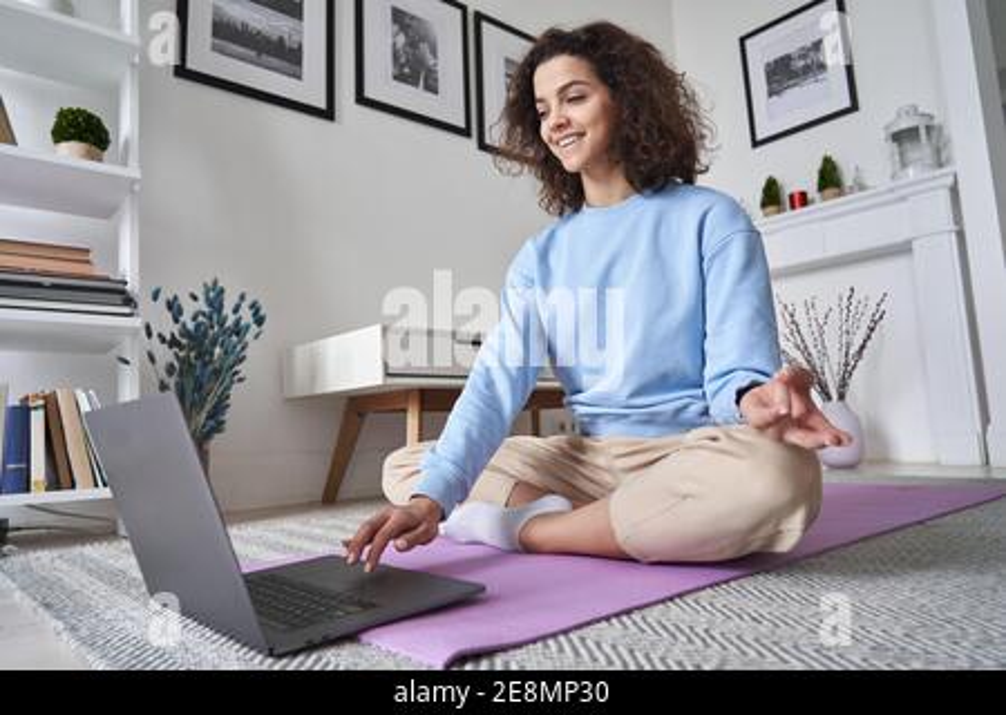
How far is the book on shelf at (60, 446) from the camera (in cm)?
137.8
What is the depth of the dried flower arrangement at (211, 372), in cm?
161.9
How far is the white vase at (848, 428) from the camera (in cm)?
230.5
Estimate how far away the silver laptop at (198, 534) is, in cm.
61.7
